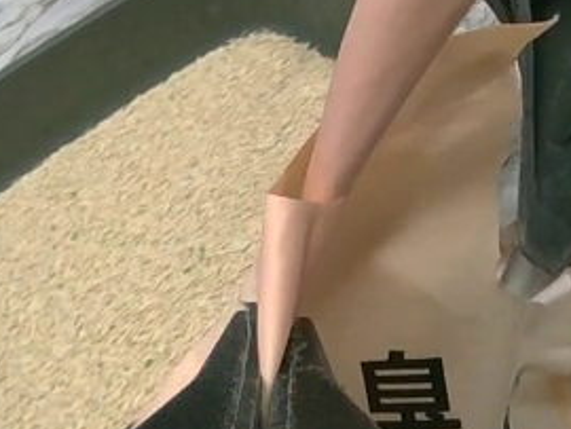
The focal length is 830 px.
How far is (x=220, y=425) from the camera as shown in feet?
0.310

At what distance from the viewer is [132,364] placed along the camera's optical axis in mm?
413

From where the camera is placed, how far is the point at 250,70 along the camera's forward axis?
521mm

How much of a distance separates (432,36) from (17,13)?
57.8 centimetres

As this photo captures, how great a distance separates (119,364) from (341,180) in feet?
1.029

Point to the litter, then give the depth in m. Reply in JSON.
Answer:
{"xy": [94, 256], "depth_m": 0.462}

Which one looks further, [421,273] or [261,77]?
[261,77]

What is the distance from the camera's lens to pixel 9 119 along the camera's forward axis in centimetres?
50.1

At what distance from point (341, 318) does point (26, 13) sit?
551 mm

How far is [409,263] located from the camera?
0.155m

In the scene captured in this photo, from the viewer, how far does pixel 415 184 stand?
0.148 m

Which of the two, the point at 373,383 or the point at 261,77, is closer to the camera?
the point at 373,383

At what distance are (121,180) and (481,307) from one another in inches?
14.04

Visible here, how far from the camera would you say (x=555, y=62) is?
0.238 meters

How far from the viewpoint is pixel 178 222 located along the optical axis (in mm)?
459

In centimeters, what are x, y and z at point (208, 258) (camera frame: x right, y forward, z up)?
(-4.0, 43.9, -2.4)

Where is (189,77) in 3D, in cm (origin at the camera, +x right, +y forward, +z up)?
(-6.1, 53.0, 8.7)
